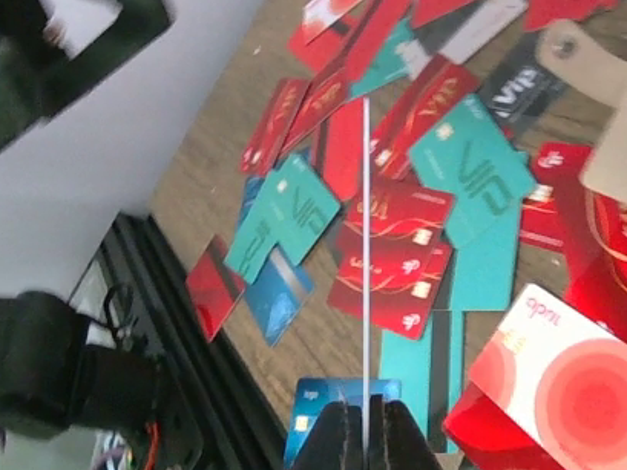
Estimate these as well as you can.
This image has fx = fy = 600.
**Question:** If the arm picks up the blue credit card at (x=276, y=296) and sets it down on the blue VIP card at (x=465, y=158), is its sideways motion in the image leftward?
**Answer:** no

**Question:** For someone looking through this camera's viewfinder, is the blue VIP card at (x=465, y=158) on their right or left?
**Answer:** right

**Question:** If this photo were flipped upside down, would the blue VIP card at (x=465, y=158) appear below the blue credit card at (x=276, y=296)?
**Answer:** yes

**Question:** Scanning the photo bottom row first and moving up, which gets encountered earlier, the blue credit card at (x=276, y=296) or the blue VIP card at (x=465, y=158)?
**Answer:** the blue credit card

